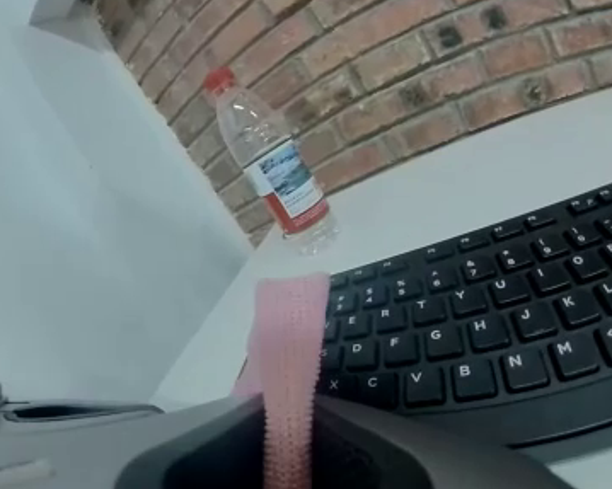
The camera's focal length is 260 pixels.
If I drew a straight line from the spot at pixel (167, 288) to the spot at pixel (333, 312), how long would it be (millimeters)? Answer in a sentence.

From the spot at pixel (167, 288) to the spot at pixel (333, 312) it is 379 millimetres.

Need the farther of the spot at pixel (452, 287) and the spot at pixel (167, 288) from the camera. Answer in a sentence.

In this photo, of the spot at pixel (452, 287) and the spot at pixel (167, 288), the more distant one is the spot at pixel (167, 288).

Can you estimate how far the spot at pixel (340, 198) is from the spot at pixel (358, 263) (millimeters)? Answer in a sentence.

The spot at pixel (340, 198) lies at a distance from the spot at pixel (358, 263) of about 220 millimetres.

